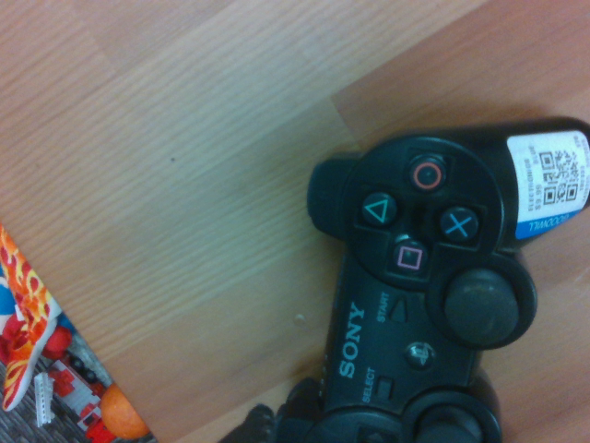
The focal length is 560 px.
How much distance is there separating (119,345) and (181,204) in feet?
0.202

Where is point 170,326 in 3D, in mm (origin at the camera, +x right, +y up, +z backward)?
(-49, -42, -215)

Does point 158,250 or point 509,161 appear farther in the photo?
point 158,250

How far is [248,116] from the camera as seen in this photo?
198 mm

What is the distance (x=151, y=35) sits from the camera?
0.638 feet

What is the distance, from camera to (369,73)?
0.632 feet

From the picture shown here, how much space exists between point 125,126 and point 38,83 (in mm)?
33

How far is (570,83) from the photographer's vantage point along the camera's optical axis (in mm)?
188

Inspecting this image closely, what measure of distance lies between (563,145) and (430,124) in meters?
0.052

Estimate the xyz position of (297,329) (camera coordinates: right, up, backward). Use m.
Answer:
(0.000, -0.044, -0.213)

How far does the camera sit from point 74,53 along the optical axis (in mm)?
196

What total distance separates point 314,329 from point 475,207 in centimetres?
9.1

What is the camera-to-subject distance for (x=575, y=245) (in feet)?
0.631

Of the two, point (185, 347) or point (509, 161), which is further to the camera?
point (185, 347)

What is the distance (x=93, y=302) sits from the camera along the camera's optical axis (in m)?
0.215

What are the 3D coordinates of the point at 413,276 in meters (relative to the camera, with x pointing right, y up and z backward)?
(0.031, -0.016, -0.150)

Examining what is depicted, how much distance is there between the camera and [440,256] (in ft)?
0.484

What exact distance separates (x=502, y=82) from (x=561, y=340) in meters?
0.092

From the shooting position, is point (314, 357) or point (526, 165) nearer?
point (526, 165)

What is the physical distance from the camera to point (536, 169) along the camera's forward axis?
147 millimetres

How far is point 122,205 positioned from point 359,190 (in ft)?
0.325
